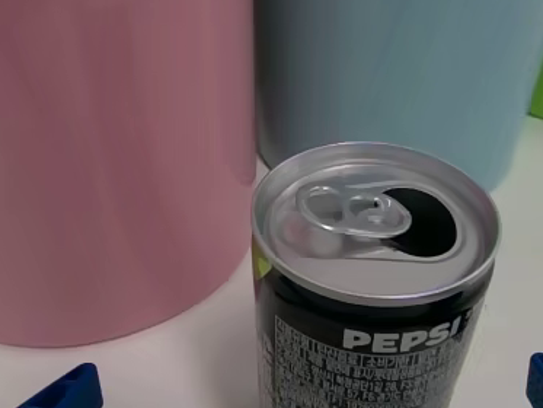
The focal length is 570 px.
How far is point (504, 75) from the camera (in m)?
0.252
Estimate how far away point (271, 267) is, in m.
0.111
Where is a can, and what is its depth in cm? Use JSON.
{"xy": [369, 293], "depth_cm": 10.5}
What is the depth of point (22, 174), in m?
0.170
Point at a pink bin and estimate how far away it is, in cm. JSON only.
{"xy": [114, 139], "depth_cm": 17.4}
